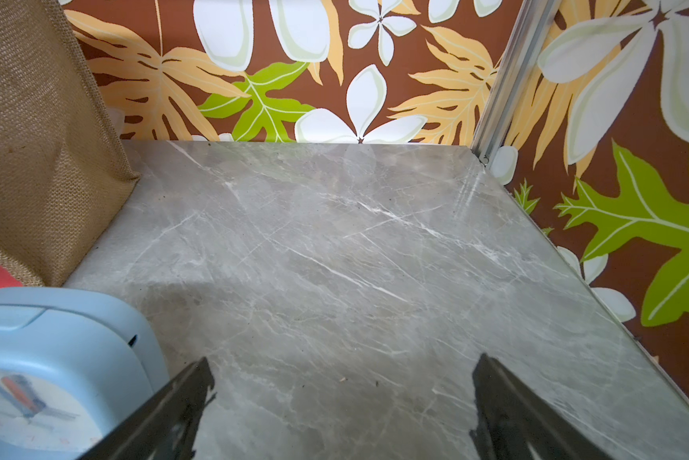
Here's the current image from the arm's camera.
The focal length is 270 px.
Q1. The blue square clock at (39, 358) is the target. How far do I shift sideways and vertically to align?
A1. Left 0.112 metres, up 0.001 metres

